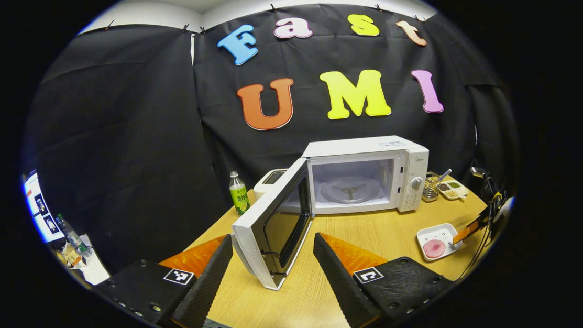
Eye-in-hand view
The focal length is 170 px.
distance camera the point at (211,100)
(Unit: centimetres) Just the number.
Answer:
76.9
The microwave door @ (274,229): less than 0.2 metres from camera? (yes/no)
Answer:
No
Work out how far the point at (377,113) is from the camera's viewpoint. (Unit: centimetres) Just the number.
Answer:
73.2
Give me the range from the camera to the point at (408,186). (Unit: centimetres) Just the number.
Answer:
41.3
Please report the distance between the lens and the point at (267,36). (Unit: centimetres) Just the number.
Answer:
67.9
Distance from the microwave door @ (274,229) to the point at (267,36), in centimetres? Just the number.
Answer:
104.2
